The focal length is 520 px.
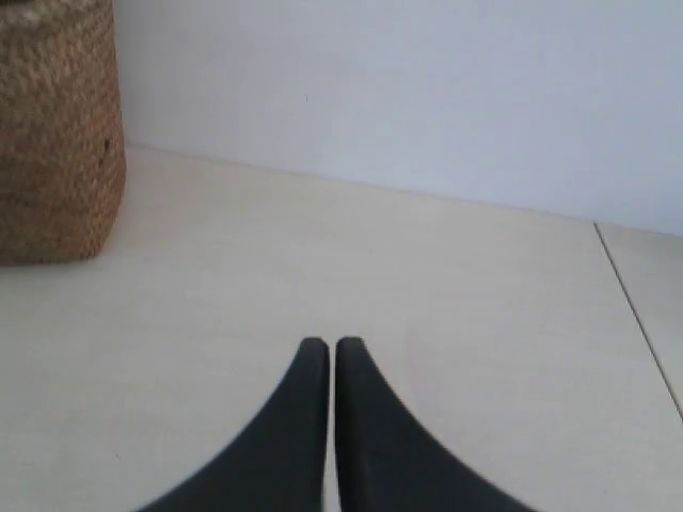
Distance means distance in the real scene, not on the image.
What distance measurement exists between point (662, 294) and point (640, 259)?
53 millimetres

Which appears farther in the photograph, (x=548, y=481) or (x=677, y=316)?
(x=677, y=316)

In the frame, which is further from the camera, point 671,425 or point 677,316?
point 677,316

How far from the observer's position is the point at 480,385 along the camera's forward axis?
46.5 centimetres

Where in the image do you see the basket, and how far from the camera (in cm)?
[59,138], 40.1 cm

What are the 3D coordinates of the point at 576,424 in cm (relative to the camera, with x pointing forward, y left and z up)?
(45.2, -20.2, -16.3)

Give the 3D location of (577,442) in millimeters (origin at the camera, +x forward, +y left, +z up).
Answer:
(440, -197, -174)

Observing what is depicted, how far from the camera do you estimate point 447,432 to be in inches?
16.87

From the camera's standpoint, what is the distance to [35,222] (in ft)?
1.429

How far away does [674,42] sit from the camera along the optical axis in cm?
49.9

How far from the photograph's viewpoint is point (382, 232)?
0.587 metres

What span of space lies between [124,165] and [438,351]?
35.4 centimetres

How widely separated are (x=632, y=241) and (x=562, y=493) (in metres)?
0.353

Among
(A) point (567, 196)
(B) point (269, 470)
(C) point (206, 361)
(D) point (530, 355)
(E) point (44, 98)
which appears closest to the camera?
(B) point (269, 470)

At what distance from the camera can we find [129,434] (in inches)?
15.40

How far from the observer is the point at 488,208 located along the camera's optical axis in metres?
0.646

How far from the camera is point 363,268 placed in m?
0.544

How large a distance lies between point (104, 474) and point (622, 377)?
0.446m
